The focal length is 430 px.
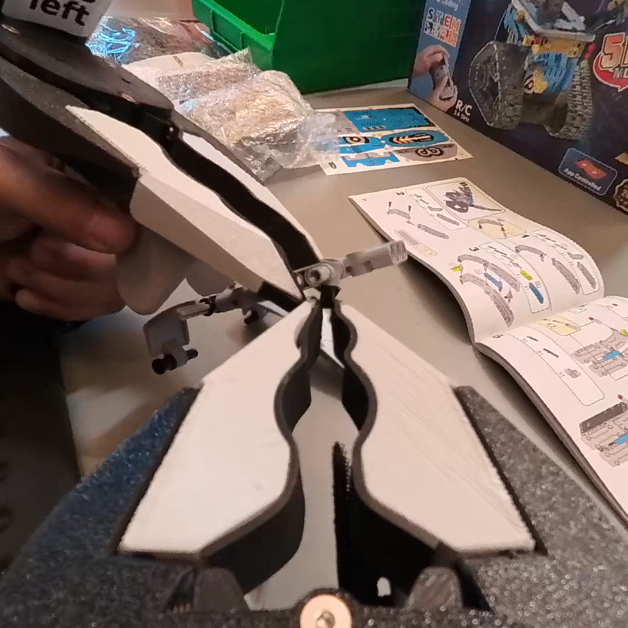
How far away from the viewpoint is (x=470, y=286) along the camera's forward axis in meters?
0.285

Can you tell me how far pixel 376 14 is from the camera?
502 mm

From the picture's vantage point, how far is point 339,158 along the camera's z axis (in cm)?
43.3

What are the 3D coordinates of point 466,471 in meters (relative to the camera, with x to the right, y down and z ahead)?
(0.027, 0.028, 0.072)

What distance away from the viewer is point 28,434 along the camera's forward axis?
0.641 ft

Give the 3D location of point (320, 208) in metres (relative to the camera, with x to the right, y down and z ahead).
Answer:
(0.007, -0.086, 0.371)

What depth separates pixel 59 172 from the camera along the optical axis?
173mm

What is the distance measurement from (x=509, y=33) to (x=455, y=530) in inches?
19.95

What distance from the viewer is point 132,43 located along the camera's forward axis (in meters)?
0.525

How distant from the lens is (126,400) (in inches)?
9.07

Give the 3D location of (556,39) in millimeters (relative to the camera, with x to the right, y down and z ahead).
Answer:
(221, -244, 400)

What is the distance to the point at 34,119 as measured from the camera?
143 mm

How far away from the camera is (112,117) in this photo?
0.183 meters
